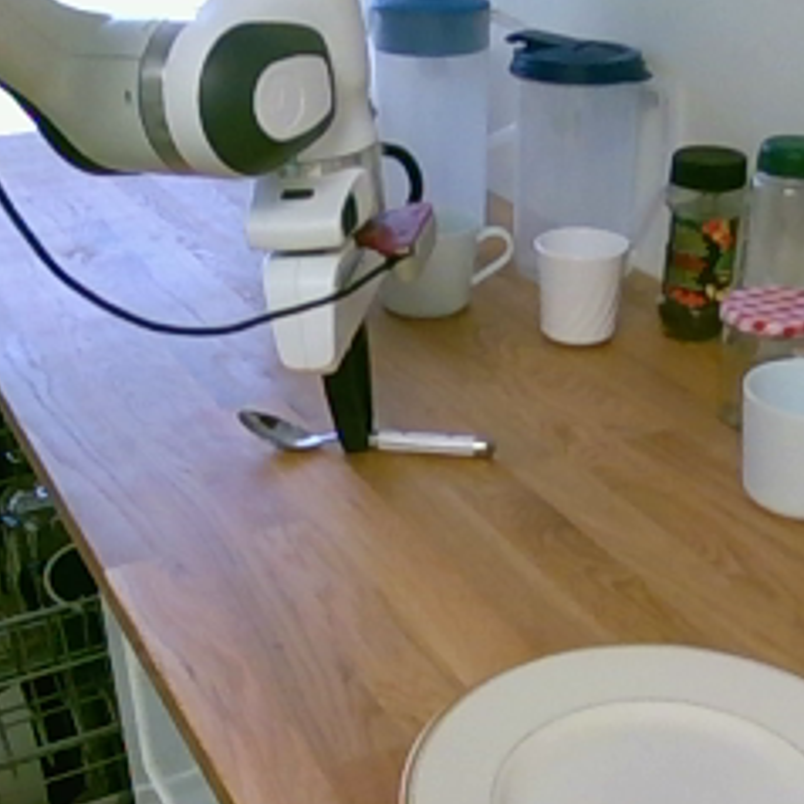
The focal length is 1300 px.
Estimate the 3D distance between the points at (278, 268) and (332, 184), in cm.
6.7
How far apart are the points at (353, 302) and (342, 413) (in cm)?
8.6
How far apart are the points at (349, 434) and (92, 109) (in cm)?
28.5
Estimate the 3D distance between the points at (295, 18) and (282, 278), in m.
0.153
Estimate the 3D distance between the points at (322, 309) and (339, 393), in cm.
11.0
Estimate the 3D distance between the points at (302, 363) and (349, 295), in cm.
7.2
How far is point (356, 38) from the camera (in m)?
0.814
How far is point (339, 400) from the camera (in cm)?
93.4
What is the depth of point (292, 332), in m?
0.837
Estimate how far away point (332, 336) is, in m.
0.837
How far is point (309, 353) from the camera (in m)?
0.842
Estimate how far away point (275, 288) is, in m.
0.828
